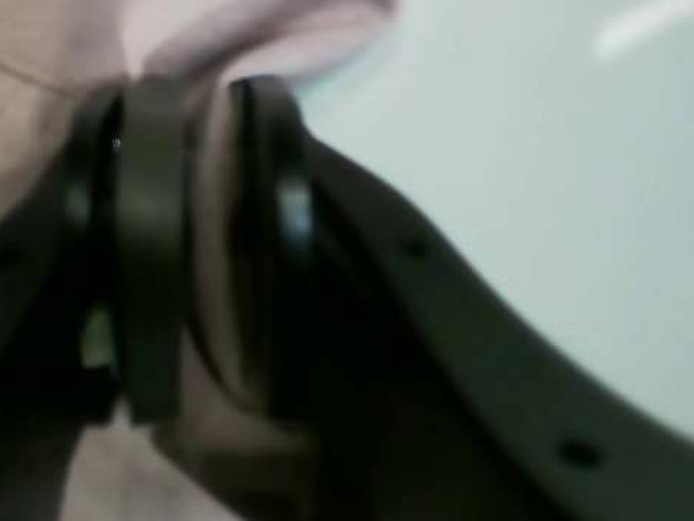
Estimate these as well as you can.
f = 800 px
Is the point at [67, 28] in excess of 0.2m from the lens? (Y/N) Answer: N
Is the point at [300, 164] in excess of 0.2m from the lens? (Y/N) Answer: N
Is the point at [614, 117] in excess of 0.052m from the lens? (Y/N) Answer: Y
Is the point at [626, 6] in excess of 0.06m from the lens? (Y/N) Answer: Y
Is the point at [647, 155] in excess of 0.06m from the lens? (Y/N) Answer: Y
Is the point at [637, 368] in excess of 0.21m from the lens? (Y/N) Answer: N
